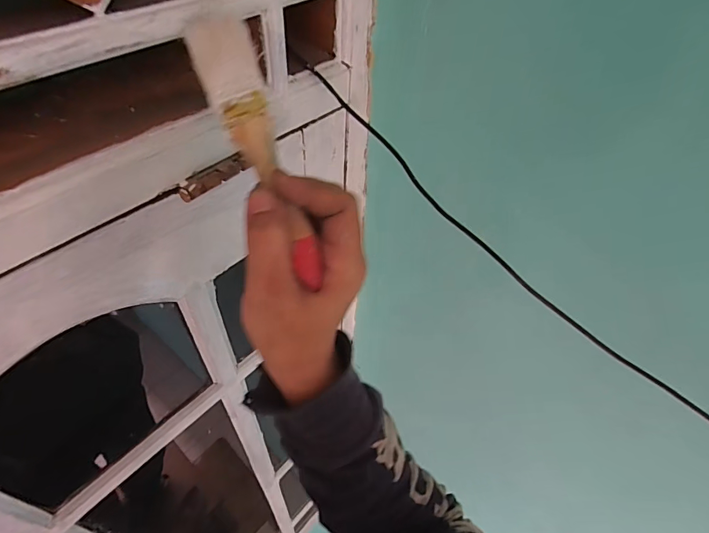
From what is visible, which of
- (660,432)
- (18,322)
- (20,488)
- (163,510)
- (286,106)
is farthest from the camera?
(163,510)

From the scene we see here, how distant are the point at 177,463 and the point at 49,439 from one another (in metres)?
0.583

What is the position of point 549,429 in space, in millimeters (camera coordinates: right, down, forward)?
(300, 250, 633)

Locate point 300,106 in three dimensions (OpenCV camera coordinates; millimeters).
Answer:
(-46, -138, 357)

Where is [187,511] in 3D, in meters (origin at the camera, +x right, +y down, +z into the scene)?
(-0.476, 0.697, 1.181)

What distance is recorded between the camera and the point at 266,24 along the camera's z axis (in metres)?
0.299

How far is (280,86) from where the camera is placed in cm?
33.2

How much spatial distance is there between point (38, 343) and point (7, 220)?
0.315ft

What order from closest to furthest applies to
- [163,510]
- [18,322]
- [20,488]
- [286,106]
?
[18,322] < [286,106] < [20,488] < [163,510]

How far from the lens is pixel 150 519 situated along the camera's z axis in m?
1.145

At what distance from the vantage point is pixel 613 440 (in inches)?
21.02

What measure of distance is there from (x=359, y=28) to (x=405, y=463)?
36.2 cm

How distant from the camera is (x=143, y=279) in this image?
1.083 feet

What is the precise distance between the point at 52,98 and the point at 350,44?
23.4cm

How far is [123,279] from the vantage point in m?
0.314

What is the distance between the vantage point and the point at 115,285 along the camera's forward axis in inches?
12.29

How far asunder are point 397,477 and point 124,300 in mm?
248

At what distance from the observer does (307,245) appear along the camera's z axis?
227mm

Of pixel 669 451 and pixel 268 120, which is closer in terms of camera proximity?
pixel 268 120

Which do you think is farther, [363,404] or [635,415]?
[635,415]

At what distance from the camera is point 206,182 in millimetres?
308

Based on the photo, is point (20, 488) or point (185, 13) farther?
point (20, 488)

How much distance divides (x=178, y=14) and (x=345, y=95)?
0.571 feet
